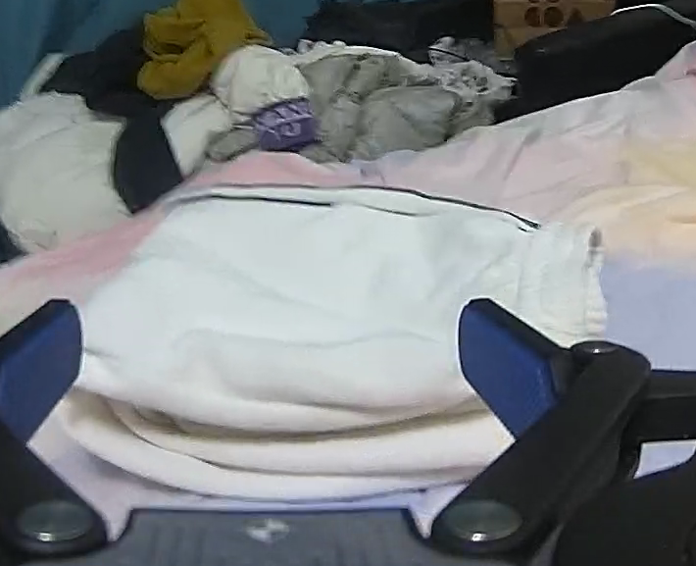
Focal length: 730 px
Question: How far off is the surface at (620, 234) from whoever took this picture? Give it in cm.
Answer: 57.5 cm

Question: How far is the surface at (269, 124) from me, looking through this camera? Give it in cm.
Answer: 117.7 cm

Question: How far back from the lens is the surface at (644, 199)? Give it in cm.
Answer: 59.1 cm

